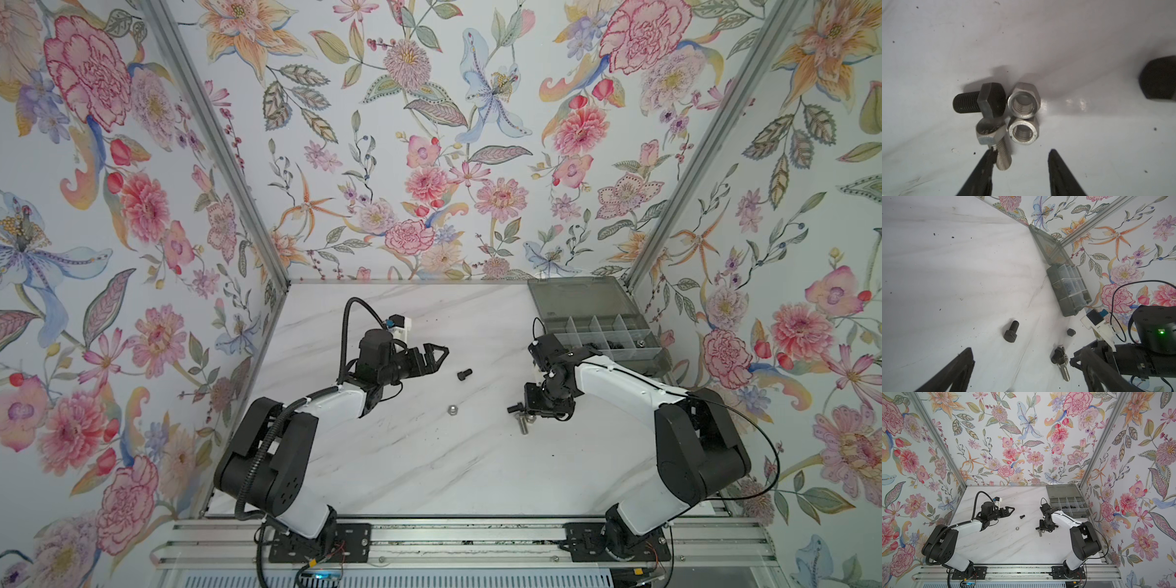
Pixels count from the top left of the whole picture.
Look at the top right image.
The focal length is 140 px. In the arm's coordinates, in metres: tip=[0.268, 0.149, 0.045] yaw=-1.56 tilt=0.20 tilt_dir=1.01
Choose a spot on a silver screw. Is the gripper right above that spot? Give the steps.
Silver screw: pixel (996, 142)
Where the gripper would land: (1023, 130)
Offset right in the picture ≈ -0.020 m
Offset up in the picture ≈ -0.003 m
Picture right, in the arm's axes = (cos(yaw), sin(yaw)) = (cos(-1.56), sin(-1.56)) = (0.011, -1.000)
Picture up, in the arm's axes = (-sin(yaw), cos(yaw)) = (1.000, 0.011)
Move = offset right × picture right + offset up × picture up = -0.020 × (0.011, -1.000) + (-0.003) × (1.000, 0.011) = (-0.003, 0.020) m
New position = tip + move = (0.268, 0.149) + (-0.003, 0.020) = (0.265, 0.169) m
Distance to move = √((-0.003)² + 0.020²) = 0.02022 m
Lined up (within 0.02 m)? 0.02022 ≥ 0.02, so no
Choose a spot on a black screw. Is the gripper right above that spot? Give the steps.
Black screw: pixel (979, 103)
Where the gripper would land: (1023, 130)
Offset right in the picture ≈ -0.029 m
Offset up in the picture ≈ 0.031 m
Picture right, in the arm's axes = (cos(yaw), sin(yaw)) = (cos(-1.56), sin(-1.56)) = (0.011, -1.000)
Picture up, in the arm's axes = (-sin(yaw), cos(yaw)) = (1.000, 0.011)
Move = offset right × picture right + offset up × picture up = -0.029 × (0.011, -1.000) + 0.031 × (1.000, 0.011) = (0.031, 0.029) m
New position = tip + move = (0.268, 0.149) + (0.031, 0.029) = (0.299, 0.178) m
Distance to move = √(0.031² + 0.029²) = 0.042 m
Lined up (within 0.02 m)? 0.042 ≥ 0.02, so no
